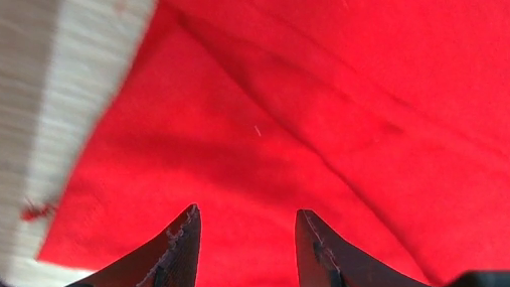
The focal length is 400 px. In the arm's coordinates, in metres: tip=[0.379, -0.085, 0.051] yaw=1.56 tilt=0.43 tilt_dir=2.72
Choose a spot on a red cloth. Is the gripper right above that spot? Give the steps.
Red cloth: at (375, 77)
Going straight down, the gripper lands at: (237, 172)
Offset right in the image ≈ 0.061 m
Offset up in the image ≈ 0.042 m
Image right, in the arm's axes = (cos(yaw), sin(yaw)) = (cos(1.56), sin(1.56)) = (0.011, 1.000)
Image up, in the arm's axes = (-sin(yaw), cos(yaw)) = (-1.000, 0.011)
Move = offset right × image right + offset up × image up = 0.061 × (0.011, 1.000) + 0.042 × (-1.000, 0.011) = (-0.041, 0.061) m
New position = tip + move = (0.379, -0.085) + (-0.041, 0.061) = (0.338, -0.024) m
Length of the move = √((-0.041)² + 0.061²) = 0.073 m
Lined up (within 0.02 m)? 0.073 ≥ 0.02, so no
